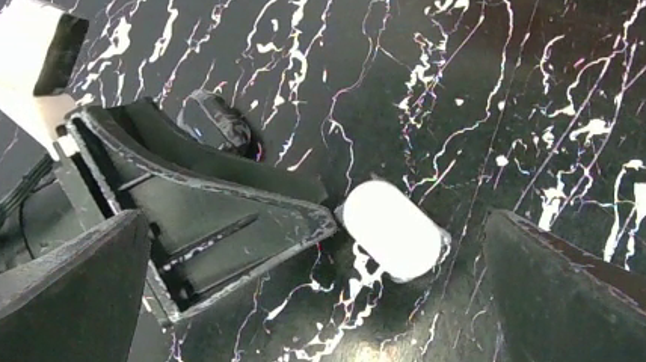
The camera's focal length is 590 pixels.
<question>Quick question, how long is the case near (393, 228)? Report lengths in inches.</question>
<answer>approx. 2.7in</answer>
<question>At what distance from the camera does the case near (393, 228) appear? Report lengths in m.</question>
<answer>approx. 0.351m</answer>
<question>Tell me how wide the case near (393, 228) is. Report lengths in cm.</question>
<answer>approx. 4.1cm</answer>
